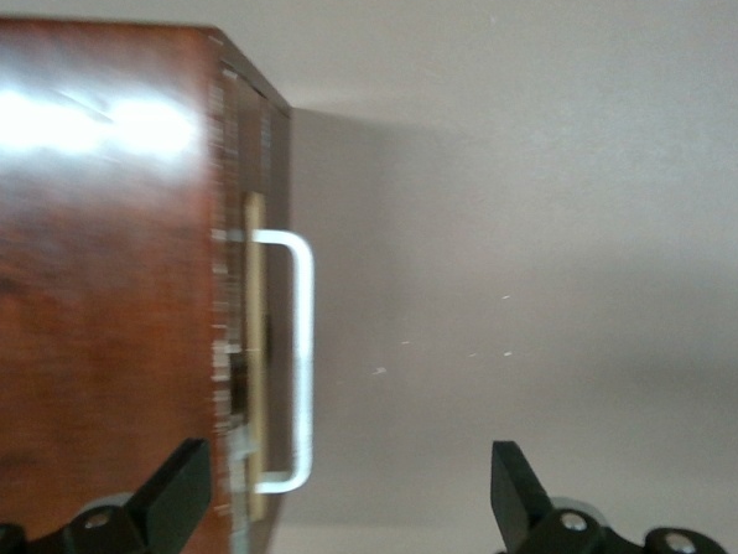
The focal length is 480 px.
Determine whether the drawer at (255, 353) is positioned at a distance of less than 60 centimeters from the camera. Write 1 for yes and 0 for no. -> 1
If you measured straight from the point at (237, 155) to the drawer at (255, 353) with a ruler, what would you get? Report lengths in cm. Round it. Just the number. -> 11
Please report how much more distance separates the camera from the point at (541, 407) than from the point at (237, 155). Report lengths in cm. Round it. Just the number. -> 23
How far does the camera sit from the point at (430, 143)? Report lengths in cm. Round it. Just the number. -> 42
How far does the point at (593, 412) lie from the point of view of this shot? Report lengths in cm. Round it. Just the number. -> 46
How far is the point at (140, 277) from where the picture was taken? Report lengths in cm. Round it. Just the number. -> 22
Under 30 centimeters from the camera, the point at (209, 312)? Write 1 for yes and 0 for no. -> 1
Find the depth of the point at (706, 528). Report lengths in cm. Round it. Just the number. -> 48
